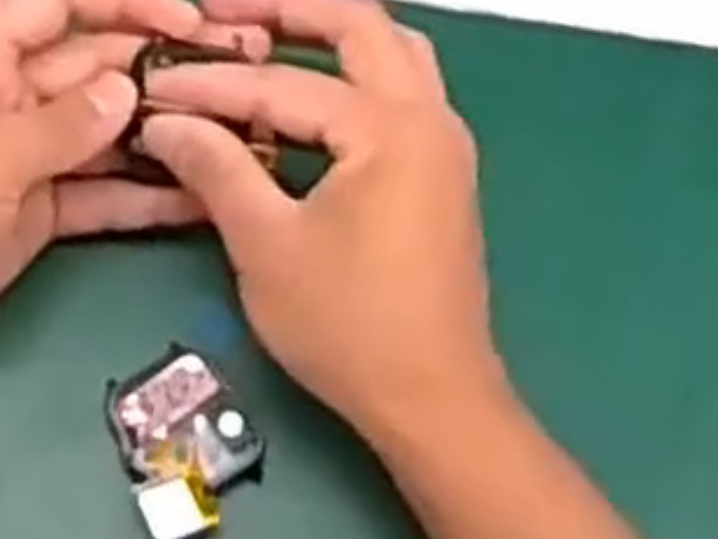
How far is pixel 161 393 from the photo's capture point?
0.501m

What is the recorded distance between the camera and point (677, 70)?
559 millimetres

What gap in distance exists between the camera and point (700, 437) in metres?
0.560

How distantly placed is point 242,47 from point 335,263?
3.25 inches

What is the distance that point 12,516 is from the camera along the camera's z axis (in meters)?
0.490

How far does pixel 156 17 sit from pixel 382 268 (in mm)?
105

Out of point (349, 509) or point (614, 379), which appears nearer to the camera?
point (349, 509)

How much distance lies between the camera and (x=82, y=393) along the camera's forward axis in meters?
0.503

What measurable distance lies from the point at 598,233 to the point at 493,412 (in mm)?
135

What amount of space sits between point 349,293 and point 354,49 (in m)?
0.083

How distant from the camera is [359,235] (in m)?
0.451

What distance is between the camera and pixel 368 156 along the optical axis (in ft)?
1.497

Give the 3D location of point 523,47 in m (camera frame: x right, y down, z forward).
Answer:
(0.054, -0.073, 0.559)

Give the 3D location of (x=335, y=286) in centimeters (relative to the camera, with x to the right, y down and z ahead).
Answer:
(-0.6, 0.5, 44.8)

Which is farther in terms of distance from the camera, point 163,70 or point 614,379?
point 614,379

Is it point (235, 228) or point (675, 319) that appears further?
point (675, 319)

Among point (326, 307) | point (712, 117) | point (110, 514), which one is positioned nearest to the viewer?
point (326, 307)

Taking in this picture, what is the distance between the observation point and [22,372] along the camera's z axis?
50.2 cm

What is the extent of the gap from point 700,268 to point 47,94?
0.222 metres

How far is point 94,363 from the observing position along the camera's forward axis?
0.506m

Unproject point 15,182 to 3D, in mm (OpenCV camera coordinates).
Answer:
(-96, -25, 464)

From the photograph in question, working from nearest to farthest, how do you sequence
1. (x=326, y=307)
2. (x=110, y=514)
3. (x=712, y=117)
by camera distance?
(x=326, y=307) → (x=110, y=514) → (x=712, y=117)

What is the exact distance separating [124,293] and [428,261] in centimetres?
11.2
